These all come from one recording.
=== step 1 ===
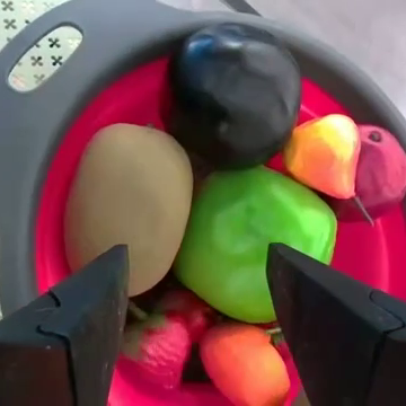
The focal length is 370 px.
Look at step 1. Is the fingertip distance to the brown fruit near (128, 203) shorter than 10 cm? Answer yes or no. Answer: Yes
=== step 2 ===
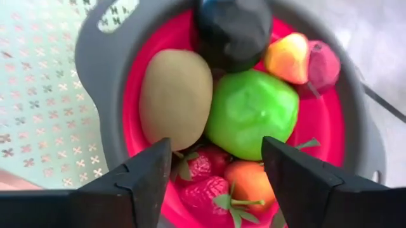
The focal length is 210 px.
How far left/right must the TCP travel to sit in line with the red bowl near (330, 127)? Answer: Right: 10.5 cm
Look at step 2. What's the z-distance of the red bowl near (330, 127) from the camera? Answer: 18.6 cm
